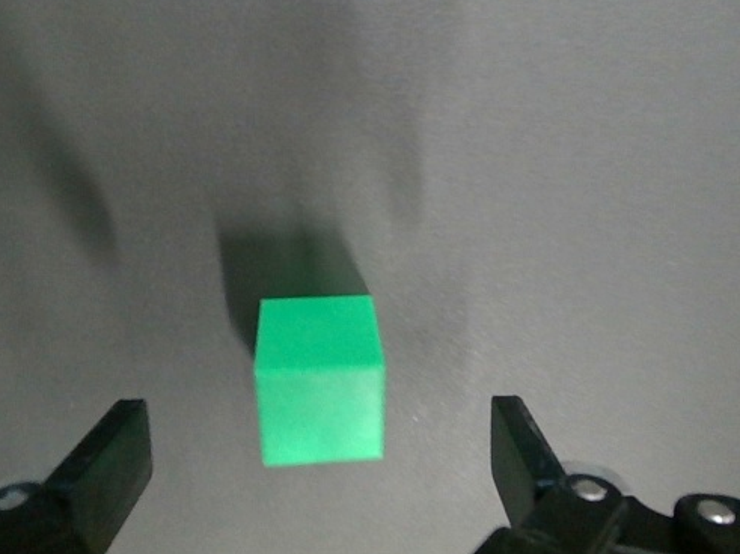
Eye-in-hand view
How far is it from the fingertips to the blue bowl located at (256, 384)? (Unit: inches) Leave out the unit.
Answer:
Not in view.
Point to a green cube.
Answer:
(320, 378)
